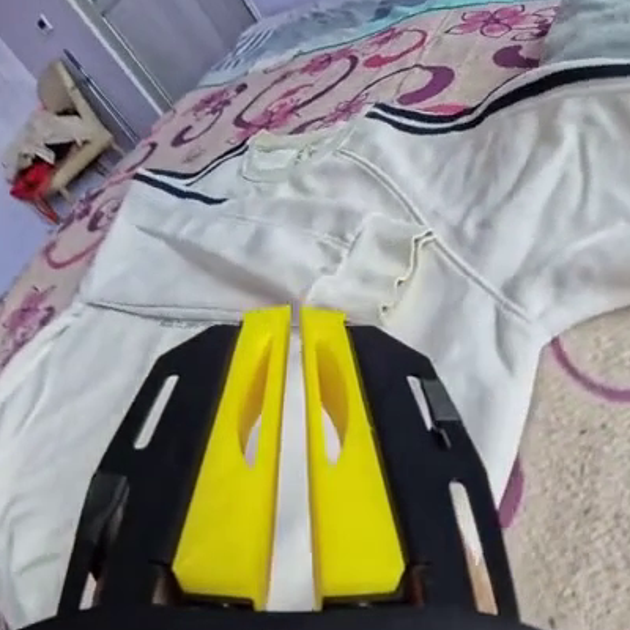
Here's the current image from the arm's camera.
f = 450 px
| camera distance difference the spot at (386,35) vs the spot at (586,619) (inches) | 22.9 |
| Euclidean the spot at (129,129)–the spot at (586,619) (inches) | 107.7 |
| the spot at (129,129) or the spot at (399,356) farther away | spot at (129,129) |
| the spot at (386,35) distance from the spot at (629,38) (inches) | 23.3 |
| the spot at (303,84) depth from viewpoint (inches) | 29.8 |
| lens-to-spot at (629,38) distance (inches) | 9.7 |
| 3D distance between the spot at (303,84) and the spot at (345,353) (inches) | 30.9 |
